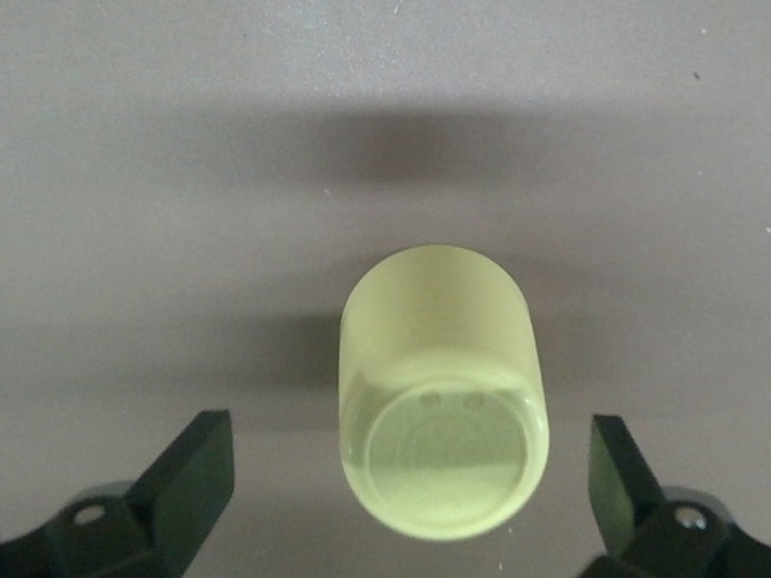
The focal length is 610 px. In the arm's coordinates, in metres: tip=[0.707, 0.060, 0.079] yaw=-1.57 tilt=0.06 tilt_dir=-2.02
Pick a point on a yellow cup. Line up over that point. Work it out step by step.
Yellow cup: at (442, 393)
Spot straight below the gripper: (417, 429)
Error right in the image ≈ 0.007 m
Error up in the image ≈ 0.013 m
Image right, in the arm's axes = (cos(yaw), sin(yaw)) = (cos(-1.57), sin(-1.57)) = (0.001, -1.000)
Image up, in the arm's axes = (-sin(yaw), cos(yaw)) = (1.000, 0.001)
Move = error right * image right + error up * image up = 0.007 * (0.001, -1.000) + 0.013 * (1.000, 0.001) = (0.013, -0.007) m
Target = tip + move = (0.707, 0.060) + (0.013, -0.007) = (0.720, 0.053) m
Length of the move = sqrt(0.013^2 + (-0.007)^2) = 0.015 m
Lined up before the move (within 0.02 m)? 0.015 < 0.02, so yes
